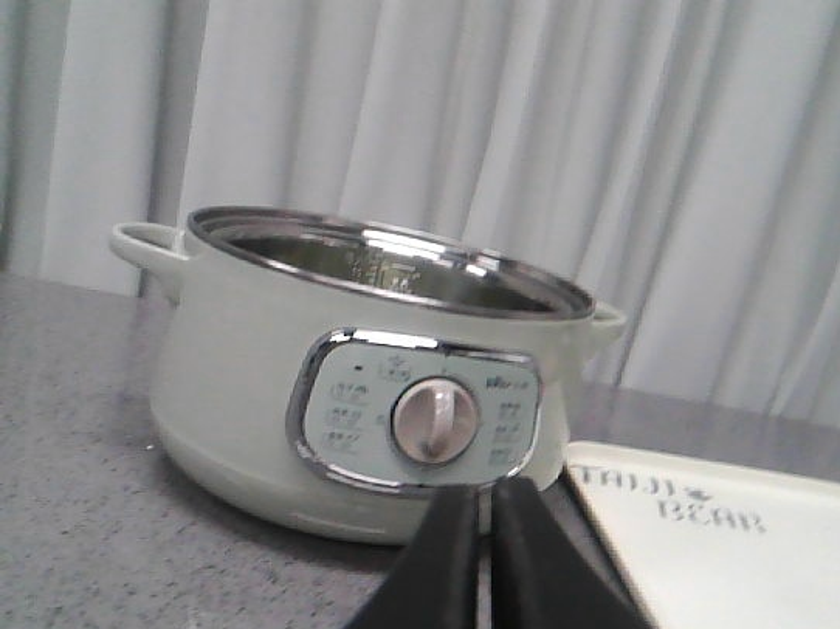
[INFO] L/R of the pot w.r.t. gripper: Left.
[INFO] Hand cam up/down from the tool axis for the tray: Down.
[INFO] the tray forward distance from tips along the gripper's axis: 10.2 inches.
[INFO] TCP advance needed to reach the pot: 8.4 inches.
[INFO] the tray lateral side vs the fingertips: Right.
